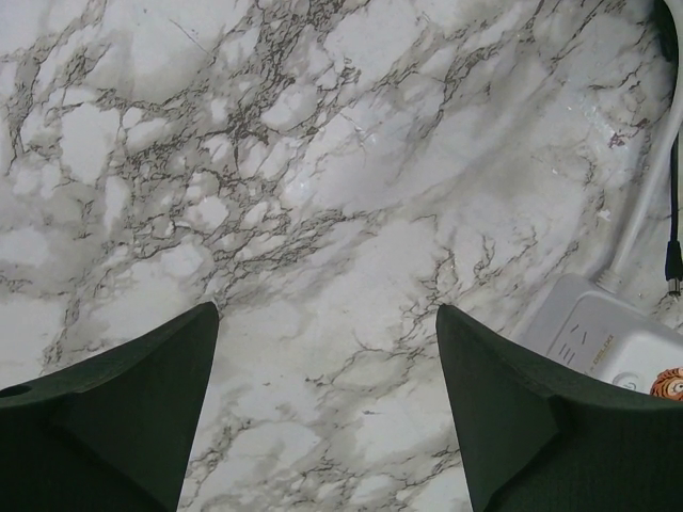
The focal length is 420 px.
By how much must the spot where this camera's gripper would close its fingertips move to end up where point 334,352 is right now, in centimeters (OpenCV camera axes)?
(-0.1, 5.0, 16.8)

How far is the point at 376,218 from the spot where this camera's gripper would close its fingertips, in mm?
147

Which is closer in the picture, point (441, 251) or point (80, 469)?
point (80, 469)

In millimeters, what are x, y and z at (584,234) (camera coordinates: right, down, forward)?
(158, -18, 274)

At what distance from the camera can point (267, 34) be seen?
10.18 inches

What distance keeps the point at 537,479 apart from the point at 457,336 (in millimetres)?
52

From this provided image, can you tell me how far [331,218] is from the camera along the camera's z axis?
288 millimetres

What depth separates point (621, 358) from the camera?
0.666 ft

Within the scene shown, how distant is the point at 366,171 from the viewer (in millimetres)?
276

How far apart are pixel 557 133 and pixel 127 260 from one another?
31.1 centimetres

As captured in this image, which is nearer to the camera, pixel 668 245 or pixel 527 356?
pixel 527 356

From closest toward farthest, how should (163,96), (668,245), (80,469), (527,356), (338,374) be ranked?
(80,469) < (527,356) < (668,245) < (163,96) < (338,374)

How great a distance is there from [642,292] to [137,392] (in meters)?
0.313

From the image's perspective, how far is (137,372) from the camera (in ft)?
0.299

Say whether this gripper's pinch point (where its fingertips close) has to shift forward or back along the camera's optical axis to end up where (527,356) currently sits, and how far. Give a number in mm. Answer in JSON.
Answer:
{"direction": "back", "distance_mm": 54}

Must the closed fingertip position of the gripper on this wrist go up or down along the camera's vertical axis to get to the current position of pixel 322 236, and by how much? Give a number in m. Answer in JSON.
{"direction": "up", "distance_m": 0.036}

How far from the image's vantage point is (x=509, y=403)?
0.086 meters

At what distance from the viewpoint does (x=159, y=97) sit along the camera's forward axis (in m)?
0.276

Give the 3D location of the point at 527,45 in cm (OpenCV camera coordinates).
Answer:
(10.9, -12.8, 24.6)

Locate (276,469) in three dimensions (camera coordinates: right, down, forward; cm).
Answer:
(-5.8, 17.8, 35.4)

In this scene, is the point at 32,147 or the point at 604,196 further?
the point at 32,147

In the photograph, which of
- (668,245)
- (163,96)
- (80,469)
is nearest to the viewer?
(80,469)

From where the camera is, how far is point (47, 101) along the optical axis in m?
0.284

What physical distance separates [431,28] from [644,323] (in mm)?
202

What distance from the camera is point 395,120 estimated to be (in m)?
0.266

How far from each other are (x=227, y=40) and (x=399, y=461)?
1.097ft

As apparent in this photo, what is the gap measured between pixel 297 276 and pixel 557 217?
0.594ft
